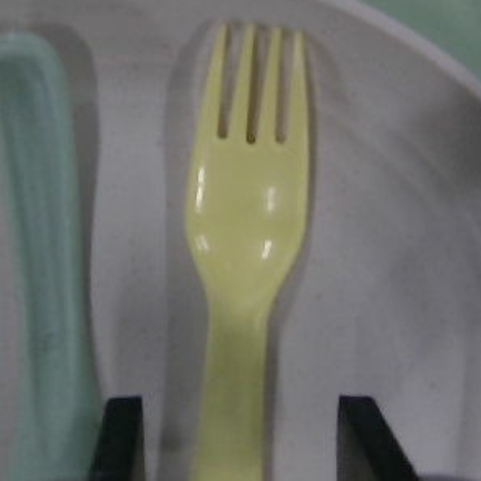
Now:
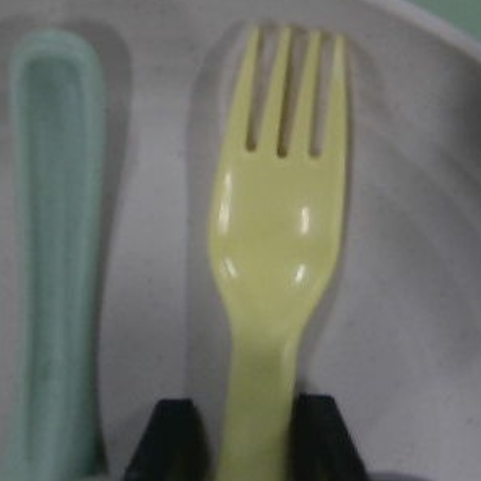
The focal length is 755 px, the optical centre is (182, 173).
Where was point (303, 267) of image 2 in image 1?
[271, 243]
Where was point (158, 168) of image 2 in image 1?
[139, 156]
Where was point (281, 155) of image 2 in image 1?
[250, 141]
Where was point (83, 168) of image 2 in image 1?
[70, 156]
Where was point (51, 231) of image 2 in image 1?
[42, 215]
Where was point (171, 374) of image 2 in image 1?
[154, 345]
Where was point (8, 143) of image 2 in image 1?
[2, 135]
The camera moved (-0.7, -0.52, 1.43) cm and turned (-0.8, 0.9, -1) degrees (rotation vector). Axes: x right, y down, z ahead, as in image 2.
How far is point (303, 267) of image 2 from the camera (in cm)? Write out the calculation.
Match in image 1: (271, 243)
Lens distortion: small
With the camera's turn undone = (271, 243) rotated by (0.8, -0.9, 1) degrees = (258, 234)
Parallax in x = 258 - 303 = -45 px
Pixels from centre = 258 - 182 = 76 px
Depth = (focal length * move right - pixels from centre * move ahead) / parallax = (755 * (-0.7) - 76 * 1.43) / (-45) = (-528.5 - 108.68) / (-45) = -637.18 / (-45) = 14.2 cm
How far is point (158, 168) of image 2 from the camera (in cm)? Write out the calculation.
Match in image 1: (139, 156)
Lens distortion: small
With the camera's turn undone = (139, 156) rotated by (0.8, -0.9, 1) degrees = (127, 145)
Parallax in x = 127 - 158 = -31 px
Pixels from centre = 127 - 182 = -55 px
Depth = (focal length * move right - pixels from centre * move ahead) / parallax = (755 * (-0.7) - (-55) * 1.43) / (-31) = (-528.5 - (-78.65)) / (-31) = -449.85 / (-31) = 14.5 cm
